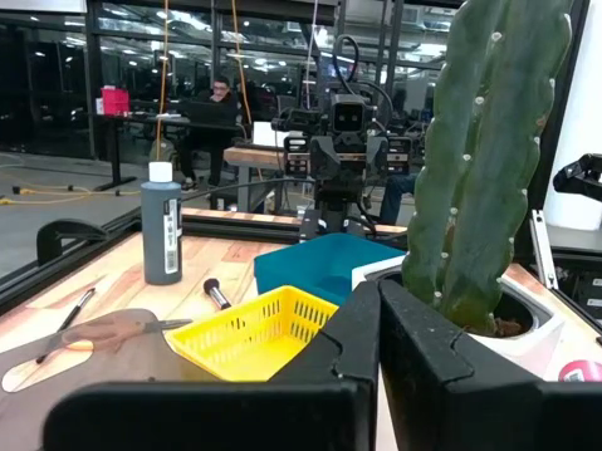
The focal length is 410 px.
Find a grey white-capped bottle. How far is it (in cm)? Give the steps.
Position in the image: (161, 205)
Edges: (159, 162), (164, 284)
Size in the image = sqrt((164 - 159)^2 + (284 - 162)^2) = 122 px
Physical size: about 16.4 cm
Depth = focal length * physical size / size in the image = 410 * 16.4 / 122 = 55.1 cm
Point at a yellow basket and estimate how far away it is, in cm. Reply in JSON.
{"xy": [243, 343], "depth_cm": 41.1}
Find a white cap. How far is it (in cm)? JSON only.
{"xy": [161, 170], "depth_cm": 53.4}
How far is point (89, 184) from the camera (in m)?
4.477
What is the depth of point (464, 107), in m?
0.231
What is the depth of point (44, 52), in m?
4.637
